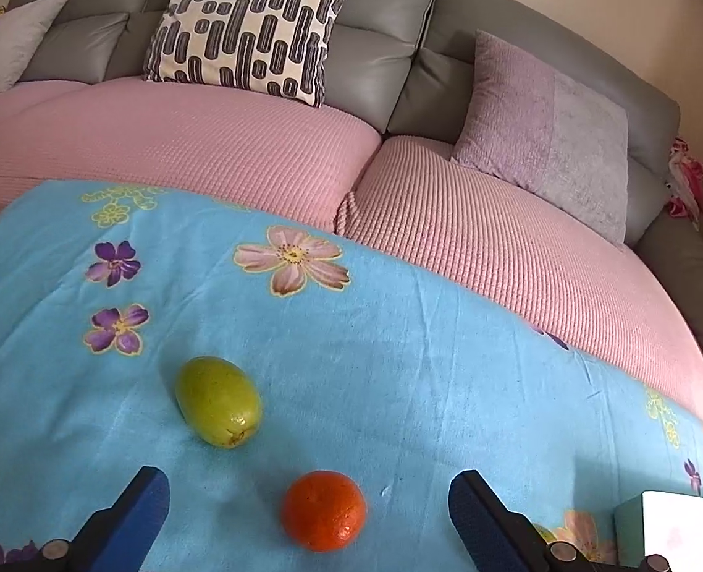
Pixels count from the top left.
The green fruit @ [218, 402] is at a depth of 16.4 cm.
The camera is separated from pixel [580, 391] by 29.0 cm.
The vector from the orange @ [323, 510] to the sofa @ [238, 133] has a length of 49.1 cm.
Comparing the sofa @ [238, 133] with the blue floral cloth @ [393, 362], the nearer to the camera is the blue floral cloth.
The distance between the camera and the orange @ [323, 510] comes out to 14.0 cm.
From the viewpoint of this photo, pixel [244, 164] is 42.6 cm away.
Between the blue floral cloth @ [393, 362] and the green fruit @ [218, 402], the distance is 12.3 cm.
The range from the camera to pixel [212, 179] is 39.6 cm.
